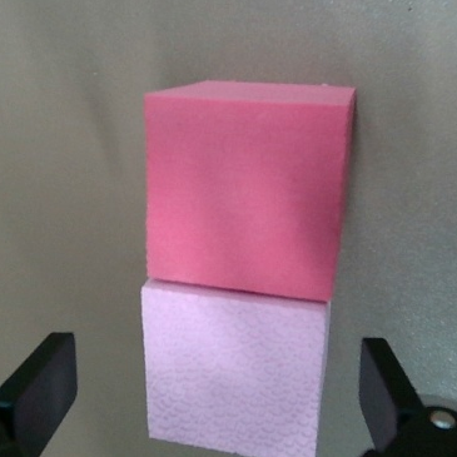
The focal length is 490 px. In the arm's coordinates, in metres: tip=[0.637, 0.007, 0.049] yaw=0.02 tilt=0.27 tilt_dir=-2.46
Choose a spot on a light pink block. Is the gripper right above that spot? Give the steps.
Light pink block: at (237, 374)
Spot straight below the gripper: (219, 361)
Error right in the picture ≈ 0.007 m
Error up in the picture ≈ 0.001 m
Picture right, in the arm's axes = (cos(yaw), sin(yaw)) = (cos(0.02), sin(0.02)) = (1.000, 0.020)
Picture up, in the arm's axes = (-sin(yaw), cos(yaw)) = (-0.020, 1.000)
Move = error right * picture right + error up * picture up = 0.007 * (1.000, 0.020) + 0.001 * (-0.020, 1.000) = (0.007, 0.001) m
New position = tip + move = (0.637, 0.007) + (0.007, 0.001) = (0.644, 0.008) m
Distance to move = sqrt(0.007^2 + 0.001^2) = 0.007 m
Lined up (within 0.02 m)? 0.007 < 0.02, so yes
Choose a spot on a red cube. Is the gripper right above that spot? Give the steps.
Red cube: at (248, 184)
Spot straight below the gripper: (219, 361)
Error right in the picture ≈ 0.012 m
Error up in the picture ≈ 0.064 m
Picture right, in the arm's axes = (cos(yaw), sin(yaw)) = (cos(0.02), sin(0.02)) = (1.000, 0.020)
Picture up, in the arm's axes = (-sin(yaw), cos(yaw)) = (-0.020, 1.000)
Move = error right * picture right + error up * picture up = 0.012 * (1.000, 0.020) + 0.064 * (-0.020, 1.000) = (0.011, 0.064) m
New position = tip + move = (0.637, 0.007) + (0.011, 0.064) = (0.648, 0.071) m
Distance to move = sqrt(0.011^2 + 0.064^2) = 0.065 m
Lined up (within 0.02 m)? 0.065 >= 0.02, so no
